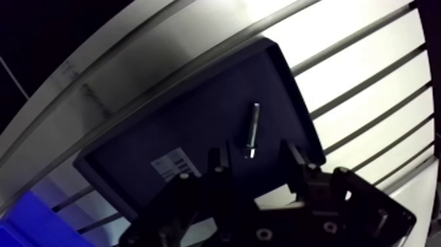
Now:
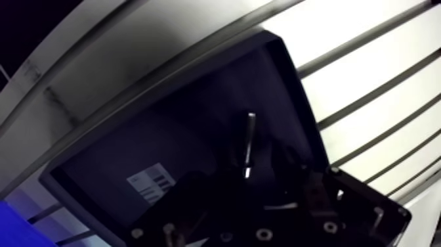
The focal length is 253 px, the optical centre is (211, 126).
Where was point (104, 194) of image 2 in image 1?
[130, 177]
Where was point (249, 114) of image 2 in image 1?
[255, 104]
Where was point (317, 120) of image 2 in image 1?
[311, 111]
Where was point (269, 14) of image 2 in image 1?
[268, 24]
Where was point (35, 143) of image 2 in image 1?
[68, 134]
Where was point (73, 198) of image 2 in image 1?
[103, 180]
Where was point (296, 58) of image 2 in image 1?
[291, 59]
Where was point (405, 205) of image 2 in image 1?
[398, 191]
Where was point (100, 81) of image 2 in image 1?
[132, 78]
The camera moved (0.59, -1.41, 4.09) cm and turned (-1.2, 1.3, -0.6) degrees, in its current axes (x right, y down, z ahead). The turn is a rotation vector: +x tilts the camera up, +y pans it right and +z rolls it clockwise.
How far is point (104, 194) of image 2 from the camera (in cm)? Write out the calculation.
Same point in image 1: (130, 177)
Lens distortion: too large to triangulate
Depth ≈ 20.8 cm
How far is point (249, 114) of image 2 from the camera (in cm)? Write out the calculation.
Same point in image 1: (255, 104)
Lens distortion: small
With the camera's turn undone = (255, 104) rotated by (1.2, -1.3, 0.6) degrees = (249, 99)
Parallax in y = 99 − 114 = -15 px
Pixels from centre = 99 − 126 = -27 px
Depth = (focal length × move down − pixels from centre × move ahead) / parallax = (253 × (-1.41) − (-27) × 4.09) / (-15) = (-356.73 − (-110.43)) / (-15) = -246.3 / (-15) = 16.4 cm
